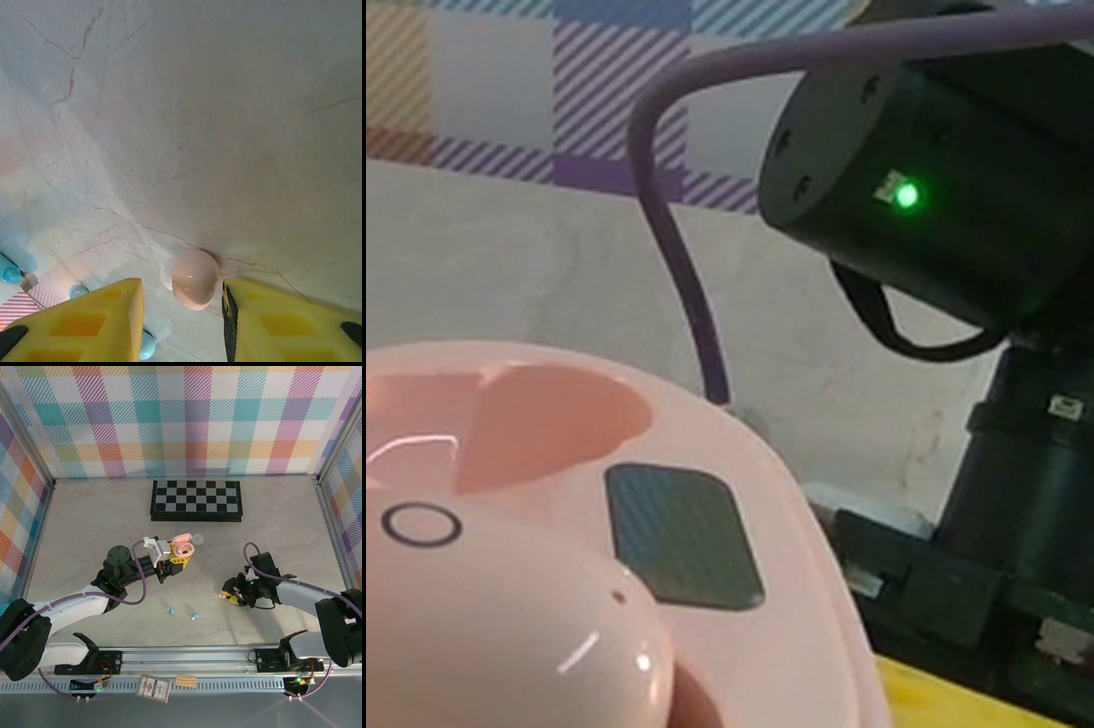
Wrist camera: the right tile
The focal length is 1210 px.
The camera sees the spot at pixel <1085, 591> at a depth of 286 millimeters.
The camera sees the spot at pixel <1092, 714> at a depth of 262 millimeters.
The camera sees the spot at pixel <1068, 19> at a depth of 246 millimeters.
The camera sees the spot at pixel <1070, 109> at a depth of 265 millimeters.
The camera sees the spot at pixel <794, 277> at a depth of 620 millimeters.
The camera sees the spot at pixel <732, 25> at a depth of 707 millimeters.
